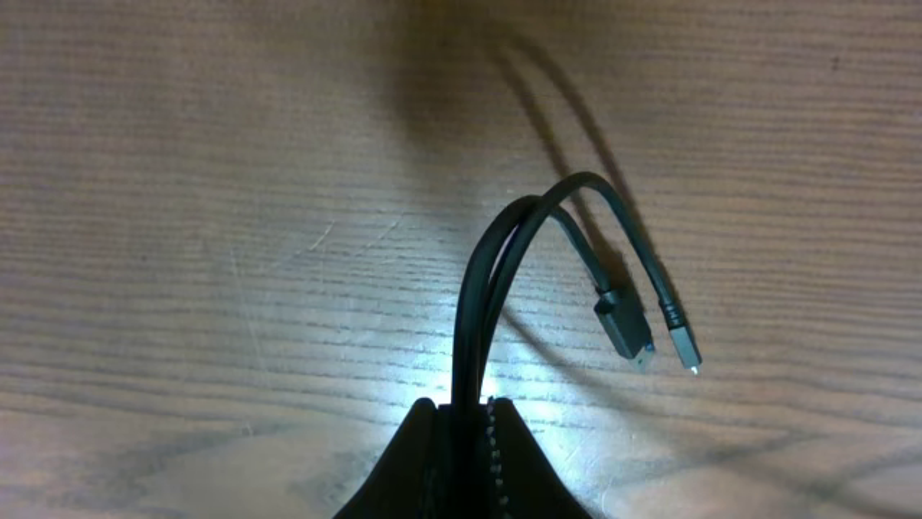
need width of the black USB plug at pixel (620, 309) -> 1.6 centimeters
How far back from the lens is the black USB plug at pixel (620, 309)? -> 17.5 centimeters
